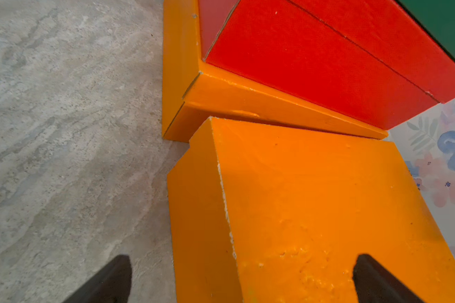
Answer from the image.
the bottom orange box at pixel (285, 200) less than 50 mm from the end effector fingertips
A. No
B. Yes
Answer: A
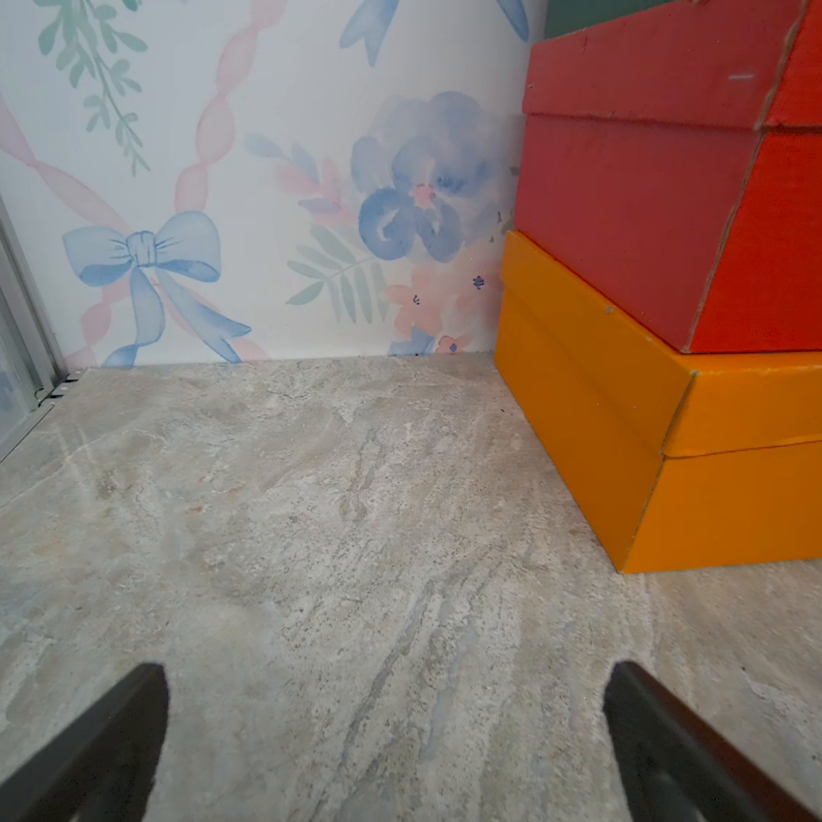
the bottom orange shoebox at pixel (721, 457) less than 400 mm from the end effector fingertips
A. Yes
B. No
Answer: A
